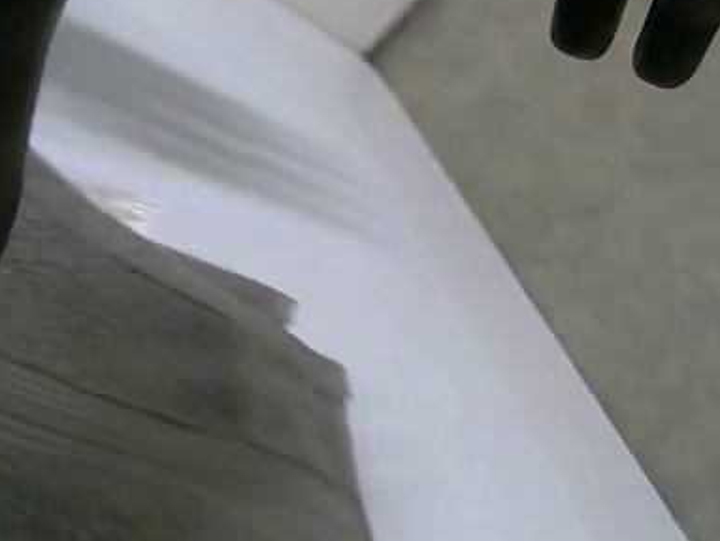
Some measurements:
<question>Give me the depth of the surface at (513,300). [cm] Round it.</question>
<answer>67 cm</answer>
<question>Does the surface at (357,147) or the surface at (421,157) sit farther from the camera?</question>
<answer>The surface at (421,157)</answer>
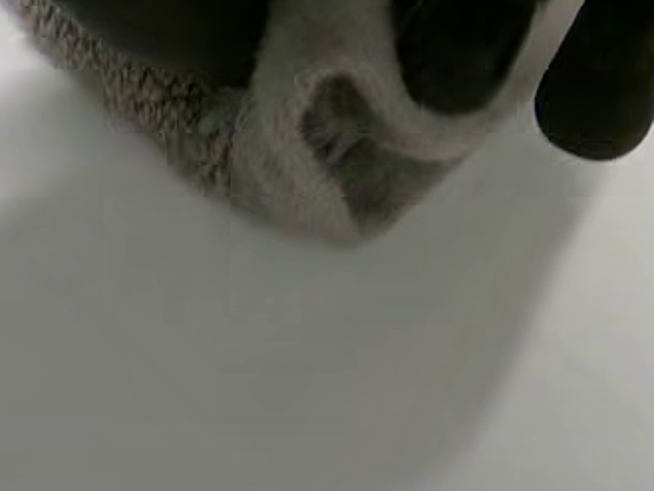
<question>Give me the depth of the surface at (503,132). [cm] Round it.</question>
<answer>16 cm</answer>
